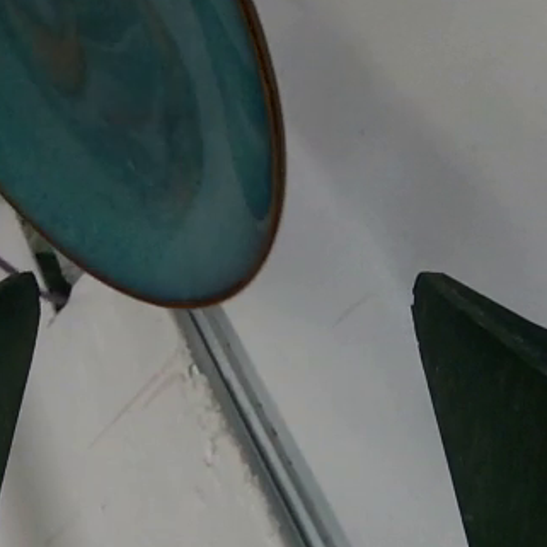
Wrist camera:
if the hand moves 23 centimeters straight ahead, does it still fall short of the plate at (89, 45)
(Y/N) N
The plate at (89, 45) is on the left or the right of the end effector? left
